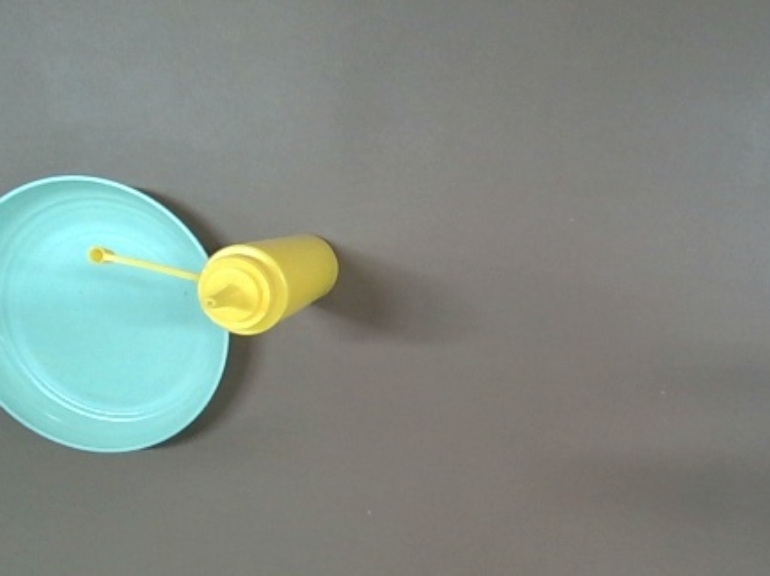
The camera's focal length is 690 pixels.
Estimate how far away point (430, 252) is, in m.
0.490
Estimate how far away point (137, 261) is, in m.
0.483
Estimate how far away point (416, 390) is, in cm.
51.3
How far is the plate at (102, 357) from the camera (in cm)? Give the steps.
True size: about 19.9 cm
Edge pixels: (51, 177), (123, 451)
Size in pixels = sqrt((123 - 51)^2 + (451 - 177)^2) = 283 px
Depth = focal length * true size / size in pixels = 690 * 19.9 / 283 = 48.5 cm
